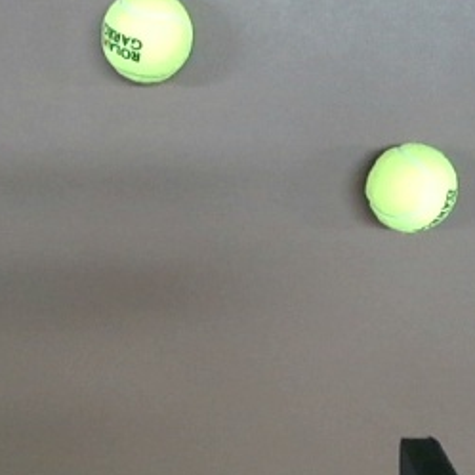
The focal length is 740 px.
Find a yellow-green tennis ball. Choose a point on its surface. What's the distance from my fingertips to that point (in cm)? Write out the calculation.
Where the fingertips would meet: at (182, 453), depth ≈ 16.4 cm
Yellow-green tennis ball: at (147, 27), depth ≈ 52.3 cm
Ahead = object depth − fingertip depth = 52.3 − 16.4 = 35.9 cm
Right of the fingertips ≈ -4.8 cm
Down from the fingertips ≈ -17.0 cm
Distance = √(ahead² + right² + down²) = √(35.9² + (-4.8)² + (-17.0)²) = 40.0 cm
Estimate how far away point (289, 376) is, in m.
0.627
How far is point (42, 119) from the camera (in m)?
0.596
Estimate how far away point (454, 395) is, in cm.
62.7
